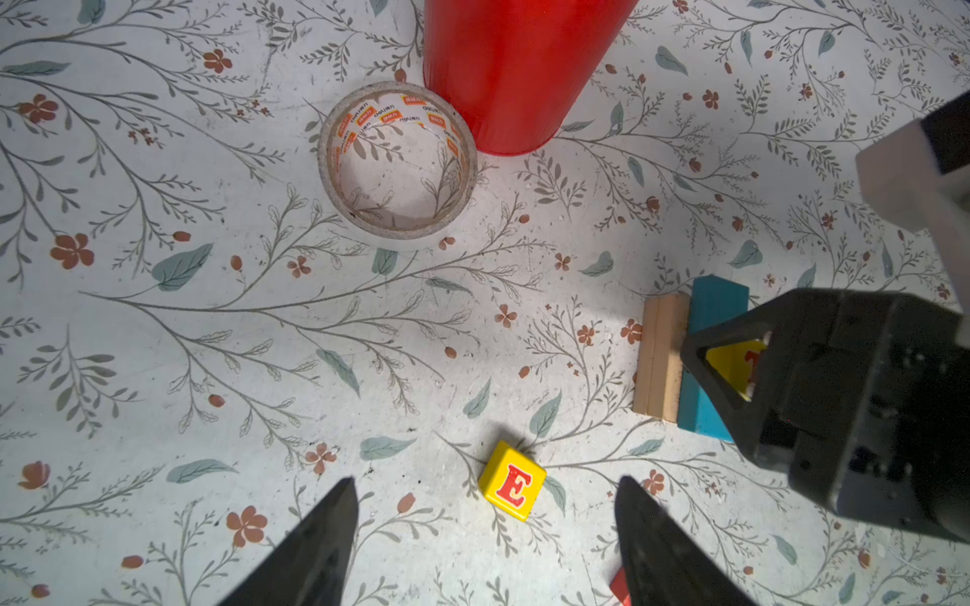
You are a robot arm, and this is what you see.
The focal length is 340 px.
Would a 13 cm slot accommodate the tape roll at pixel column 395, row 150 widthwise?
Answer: Yes
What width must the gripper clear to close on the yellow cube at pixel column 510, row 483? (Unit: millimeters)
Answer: 33
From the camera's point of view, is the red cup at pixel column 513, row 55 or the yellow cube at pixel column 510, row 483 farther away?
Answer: yellow cube
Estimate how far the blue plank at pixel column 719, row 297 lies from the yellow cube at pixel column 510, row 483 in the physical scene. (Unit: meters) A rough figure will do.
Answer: 0.16
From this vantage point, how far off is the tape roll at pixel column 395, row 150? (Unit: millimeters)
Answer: 223
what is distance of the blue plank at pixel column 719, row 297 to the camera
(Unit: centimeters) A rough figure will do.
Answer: 21
